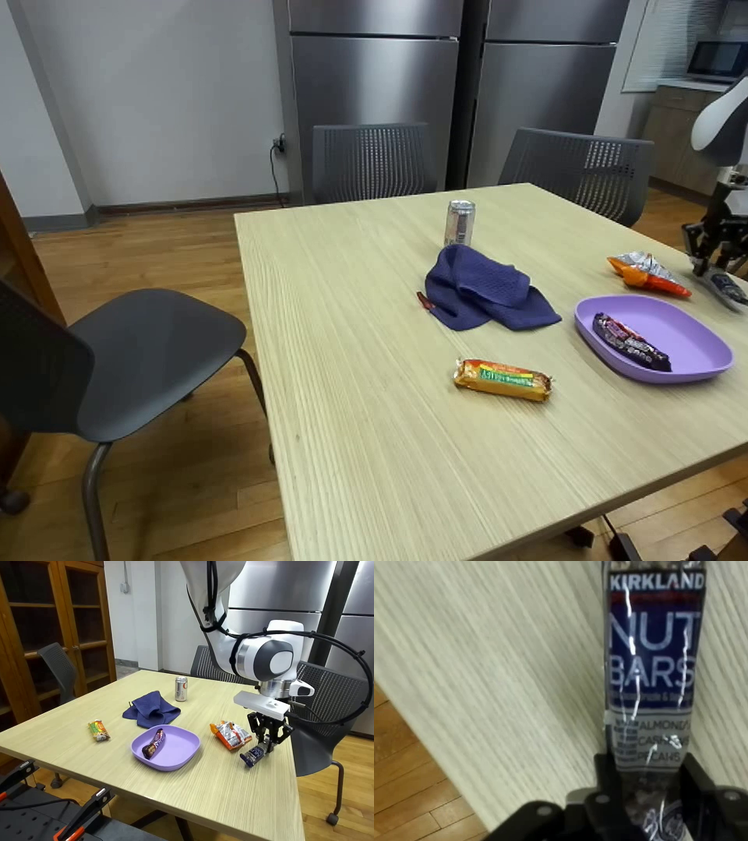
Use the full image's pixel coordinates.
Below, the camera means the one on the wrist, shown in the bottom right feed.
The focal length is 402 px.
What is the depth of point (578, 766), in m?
0.195
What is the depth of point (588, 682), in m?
0.180
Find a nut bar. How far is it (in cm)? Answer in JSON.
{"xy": [652, 664], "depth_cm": 14.0}
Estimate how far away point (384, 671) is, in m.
0.184
